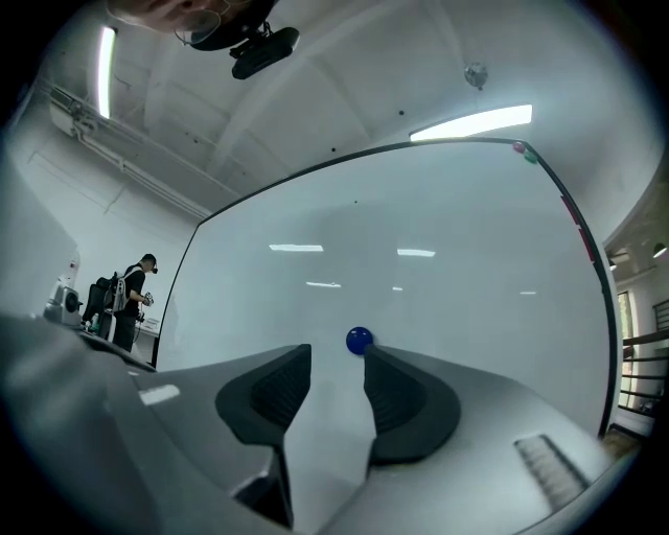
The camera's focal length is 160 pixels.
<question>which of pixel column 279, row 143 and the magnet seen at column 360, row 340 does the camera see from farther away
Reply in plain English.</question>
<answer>Of the two, pixel column 279, row 143 and the magnet seen at column 360, row 340, the farther is pixel column 279, row 143.</answer>
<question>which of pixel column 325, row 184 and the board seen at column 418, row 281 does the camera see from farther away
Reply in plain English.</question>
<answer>Of the two, pixel column 325, row 184 and the board seen at column 418, row 281, the farther is pixel column 325, row 184.</answer>
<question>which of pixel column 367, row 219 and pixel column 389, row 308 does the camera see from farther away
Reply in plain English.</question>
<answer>Of the two, pixel column 367, row 219 and pixel column 389, row 308, the farther is pixel column 367, row 219.</answer>
